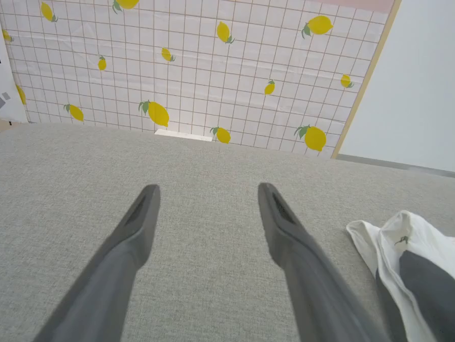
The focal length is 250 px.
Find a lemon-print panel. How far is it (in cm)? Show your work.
Position in the image: (189, 65)
Edge pixels: (14, 78), (366, 78)
Size in the image = 366 - 14 = 352 px
Real size ≈ 122.3 cm
Depth = focal length · real size / size in the image = 250 · 122.3 / 352 = 86.9 cm
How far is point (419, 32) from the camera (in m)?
0.81
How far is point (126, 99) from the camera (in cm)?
91.2
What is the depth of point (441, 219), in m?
0.30
